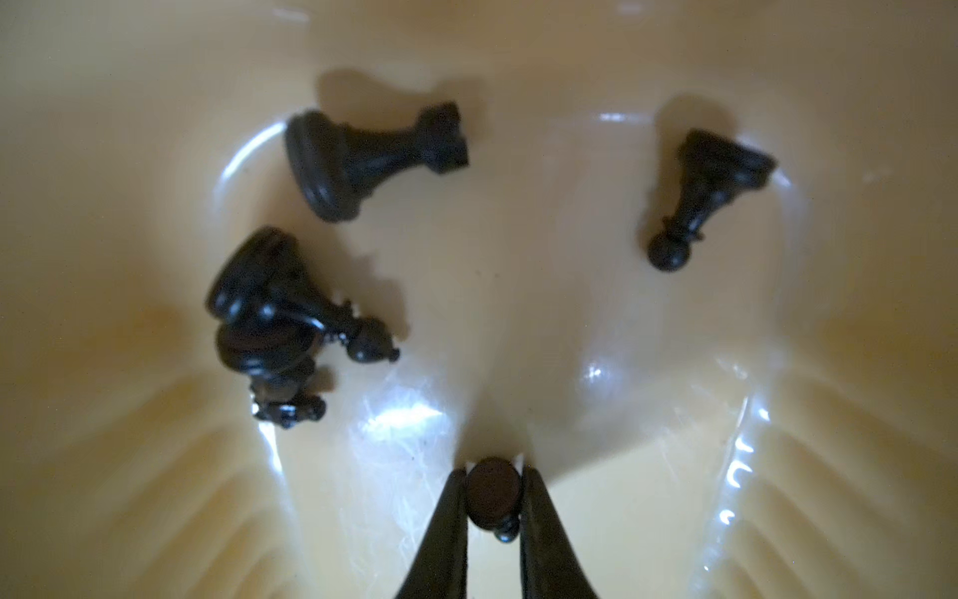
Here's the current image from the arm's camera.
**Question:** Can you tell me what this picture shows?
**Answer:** Several dark chess pieces lie in a glossy yellowish container, while a gripper at the bottom of the view holds another one.

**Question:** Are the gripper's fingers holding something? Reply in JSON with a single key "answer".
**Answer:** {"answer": "yes"}

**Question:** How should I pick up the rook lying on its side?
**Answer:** Grasp it gently around its narrow middle and lift it straight up.

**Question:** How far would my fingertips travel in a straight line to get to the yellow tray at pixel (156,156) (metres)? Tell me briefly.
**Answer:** About 0.101 m.

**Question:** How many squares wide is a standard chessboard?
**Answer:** Eight squares

